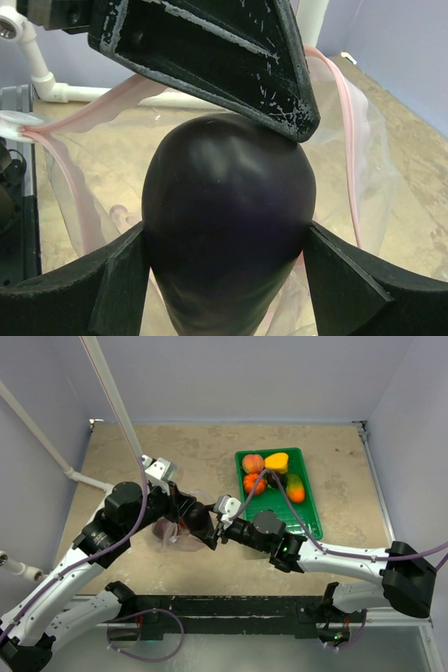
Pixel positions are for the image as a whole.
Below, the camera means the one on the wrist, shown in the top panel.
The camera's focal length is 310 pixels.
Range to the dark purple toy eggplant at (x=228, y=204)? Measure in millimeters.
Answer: 105
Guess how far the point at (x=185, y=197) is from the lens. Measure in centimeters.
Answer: 10.6
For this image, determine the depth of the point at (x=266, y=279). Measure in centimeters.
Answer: 11.7
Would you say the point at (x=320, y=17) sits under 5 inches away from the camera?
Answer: Nope
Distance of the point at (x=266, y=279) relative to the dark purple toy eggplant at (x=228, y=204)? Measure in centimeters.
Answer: 3.7
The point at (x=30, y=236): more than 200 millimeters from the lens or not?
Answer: Yep
